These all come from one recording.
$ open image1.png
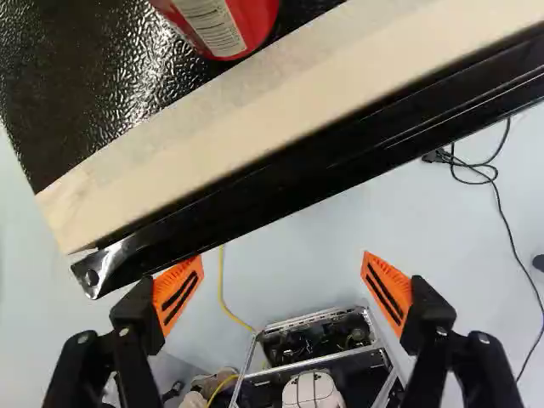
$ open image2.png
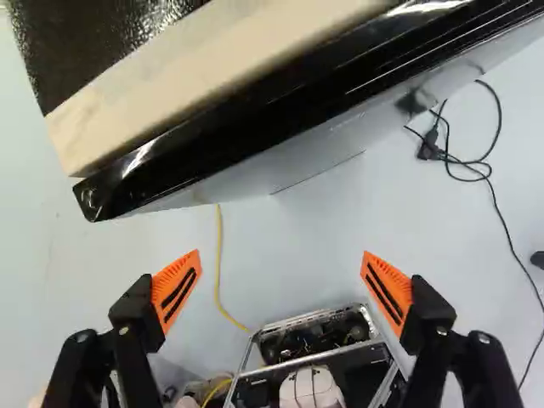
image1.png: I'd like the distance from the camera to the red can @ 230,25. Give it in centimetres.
9.3cm
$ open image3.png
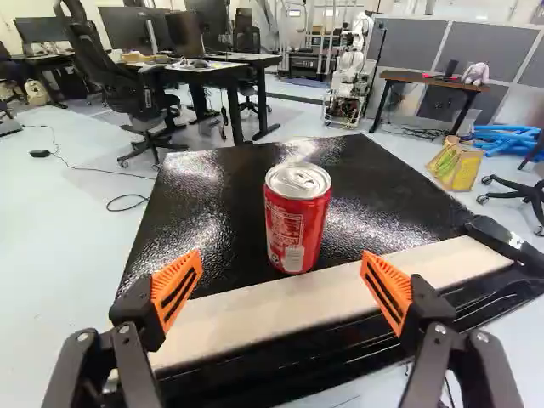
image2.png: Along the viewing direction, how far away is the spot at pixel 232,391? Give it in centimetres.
62.9cm
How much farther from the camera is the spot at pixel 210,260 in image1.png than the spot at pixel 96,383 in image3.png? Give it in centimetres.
91.2cm
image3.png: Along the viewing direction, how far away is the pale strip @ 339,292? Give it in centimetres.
20.1cm
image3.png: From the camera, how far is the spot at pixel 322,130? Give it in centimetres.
264.3cm
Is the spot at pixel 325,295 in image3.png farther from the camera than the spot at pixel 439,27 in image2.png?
Yes
